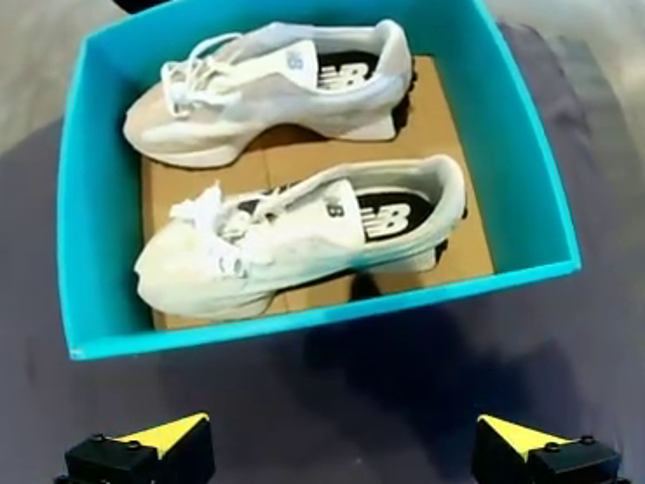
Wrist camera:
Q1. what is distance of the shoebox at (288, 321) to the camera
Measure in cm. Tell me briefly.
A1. Approximately 21.0 centimetres.

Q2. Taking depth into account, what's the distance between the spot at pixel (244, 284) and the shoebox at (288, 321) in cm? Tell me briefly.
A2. ~7.7 centimetres

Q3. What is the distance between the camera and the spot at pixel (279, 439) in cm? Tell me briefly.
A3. I'd say 32.3 centimetres.

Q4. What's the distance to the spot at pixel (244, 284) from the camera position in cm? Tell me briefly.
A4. Roughly 27.5 centimetres.

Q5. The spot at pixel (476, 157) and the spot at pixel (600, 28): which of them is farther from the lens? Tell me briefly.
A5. The spot at pixel (600, 28), I'd say.

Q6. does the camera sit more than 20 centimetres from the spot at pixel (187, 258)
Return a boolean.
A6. true

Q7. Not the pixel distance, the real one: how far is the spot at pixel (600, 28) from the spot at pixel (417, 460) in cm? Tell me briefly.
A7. Straight line: 74.2 centimetres.

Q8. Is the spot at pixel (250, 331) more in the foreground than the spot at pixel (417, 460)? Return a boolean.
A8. true

